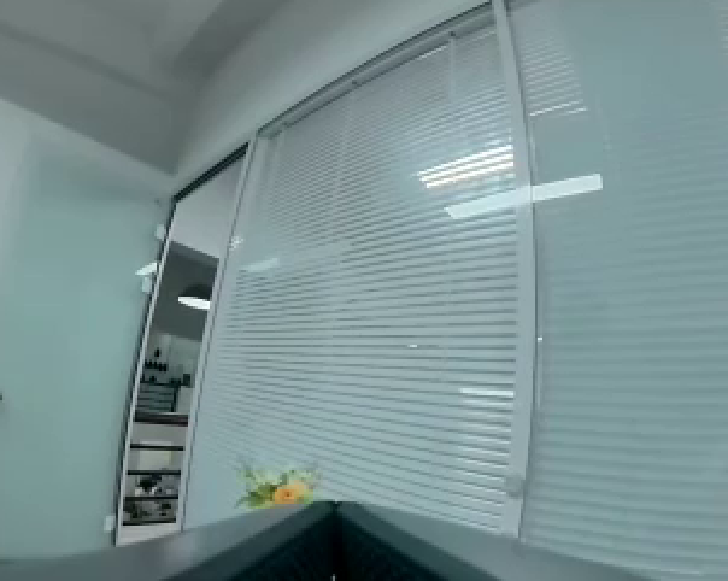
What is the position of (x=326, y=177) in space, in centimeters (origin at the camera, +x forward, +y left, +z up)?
(111.5, 11.3, 35.4)

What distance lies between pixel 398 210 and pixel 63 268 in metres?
1.766

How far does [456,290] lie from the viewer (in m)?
0.722

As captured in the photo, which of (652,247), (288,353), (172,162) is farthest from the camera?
(172,162)

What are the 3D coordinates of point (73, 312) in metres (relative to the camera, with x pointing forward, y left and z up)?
(1.559, 1.502, -0.083)

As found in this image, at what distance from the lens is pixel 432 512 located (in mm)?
592

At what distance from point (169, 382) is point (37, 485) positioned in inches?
38.81

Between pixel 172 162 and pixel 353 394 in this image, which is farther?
pixel 172 162

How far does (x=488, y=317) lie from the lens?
66.3cm

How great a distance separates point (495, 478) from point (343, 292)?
1.806ft

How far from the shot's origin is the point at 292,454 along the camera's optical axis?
84.3 cm

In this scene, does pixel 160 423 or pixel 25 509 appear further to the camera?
pixel 160 423

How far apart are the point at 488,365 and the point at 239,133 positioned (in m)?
1.548

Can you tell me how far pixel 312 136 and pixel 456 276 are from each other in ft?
2.685

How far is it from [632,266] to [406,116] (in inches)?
27.88

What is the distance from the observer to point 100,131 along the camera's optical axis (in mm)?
1827

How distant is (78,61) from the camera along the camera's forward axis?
173.9cm

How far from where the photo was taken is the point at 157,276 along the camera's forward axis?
6.363ft

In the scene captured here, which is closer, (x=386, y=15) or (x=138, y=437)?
(x=386, y=15)

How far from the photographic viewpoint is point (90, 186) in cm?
170.7

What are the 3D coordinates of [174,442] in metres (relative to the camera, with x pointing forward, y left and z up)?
(2.046, 1.224, -0.974)

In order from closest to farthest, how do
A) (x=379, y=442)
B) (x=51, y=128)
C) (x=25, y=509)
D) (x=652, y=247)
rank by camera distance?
(x=652, y=247)
(x=379, y=442)
(x=25, y=509)
(x=51, y=128)

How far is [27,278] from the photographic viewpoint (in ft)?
4.610
